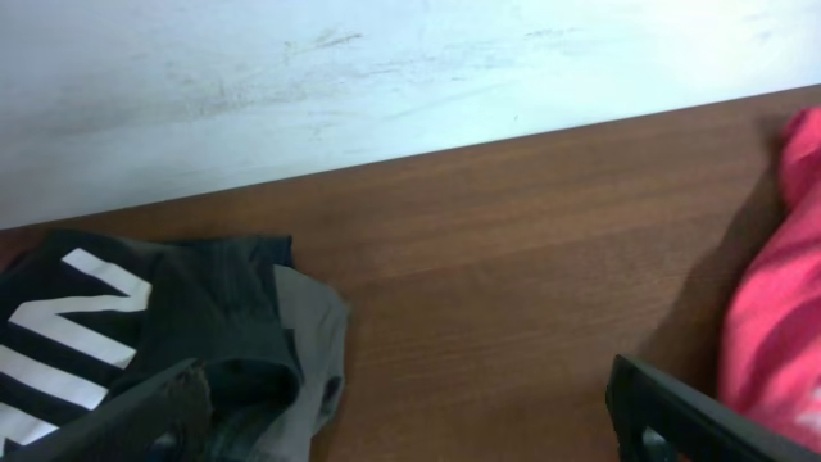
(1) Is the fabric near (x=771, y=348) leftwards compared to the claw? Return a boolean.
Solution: False
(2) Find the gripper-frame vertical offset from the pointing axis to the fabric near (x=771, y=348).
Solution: Down by 18.1 cm
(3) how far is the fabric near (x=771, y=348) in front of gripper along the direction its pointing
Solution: 21.3 cm
